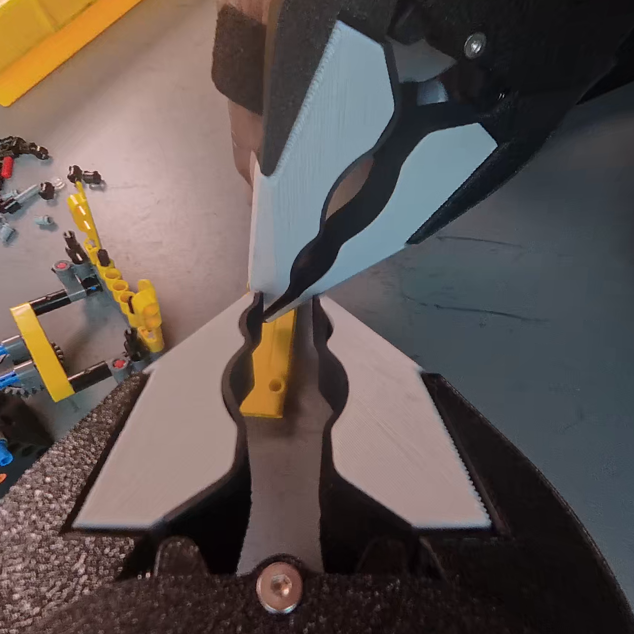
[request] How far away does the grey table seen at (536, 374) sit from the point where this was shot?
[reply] 16.5 centimeters
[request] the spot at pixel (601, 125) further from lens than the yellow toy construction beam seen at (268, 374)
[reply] yes
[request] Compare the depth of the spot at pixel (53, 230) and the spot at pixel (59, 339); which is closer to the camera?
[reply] the spot at pixel (59, 339)
